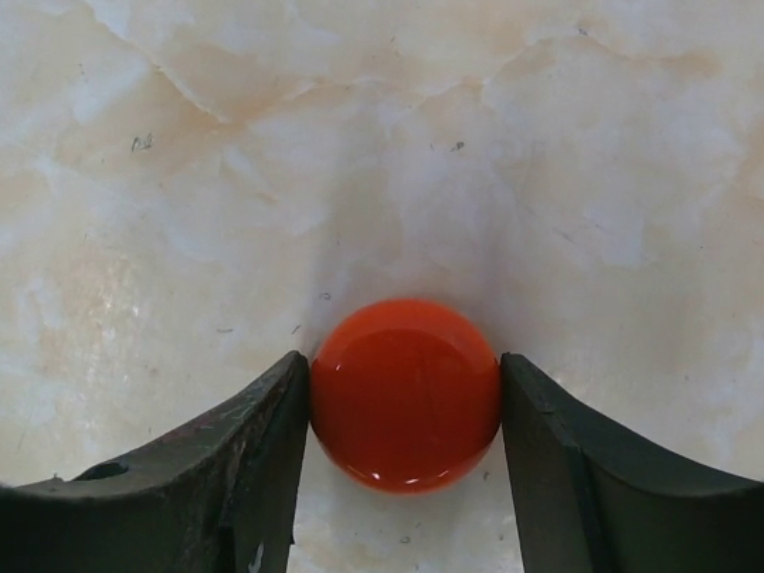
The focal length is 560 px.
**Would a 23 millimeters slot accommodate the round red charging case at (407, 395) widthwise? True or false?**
false

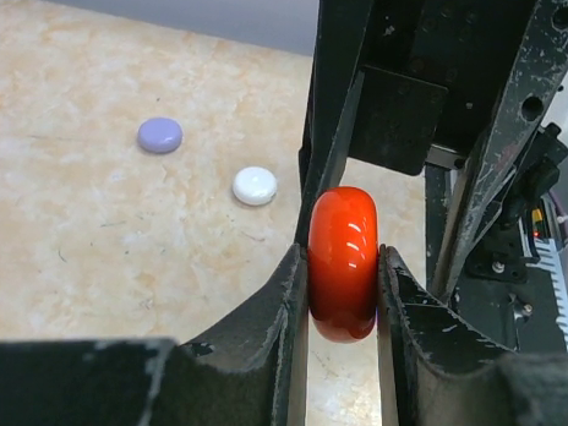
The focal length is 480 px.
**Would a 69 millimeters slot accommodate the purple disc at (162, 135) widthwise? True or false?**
true

